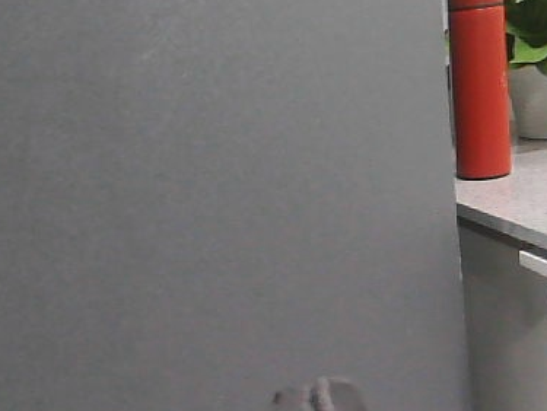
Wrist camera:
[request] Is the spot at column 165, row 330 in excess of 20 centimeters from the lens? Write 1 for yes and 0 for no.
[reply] 1
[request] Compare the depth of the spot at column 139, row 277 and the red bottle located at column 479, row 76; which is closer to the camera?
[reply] the spot at column 139, row 277
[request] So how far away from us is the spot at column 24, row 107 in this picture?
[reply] 46.5 centimeters
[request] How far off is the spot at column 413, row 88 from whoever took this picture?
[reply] 58.6 centimeters
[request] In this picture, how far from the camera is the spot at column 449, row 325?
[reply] 63.8 centimeters
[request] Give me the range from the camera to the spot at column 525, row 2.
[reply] 111.4 centimeters
